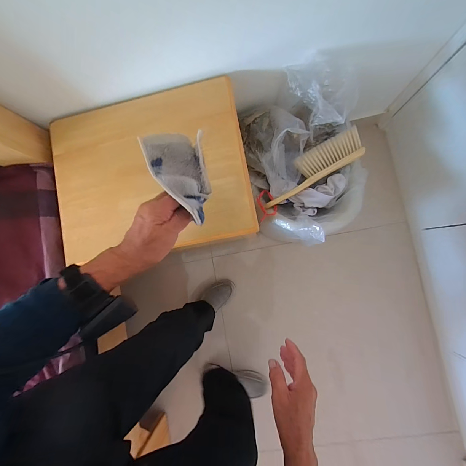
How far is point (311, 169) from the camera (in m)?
0.694
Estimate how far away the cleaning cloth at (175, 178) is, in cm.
36.0
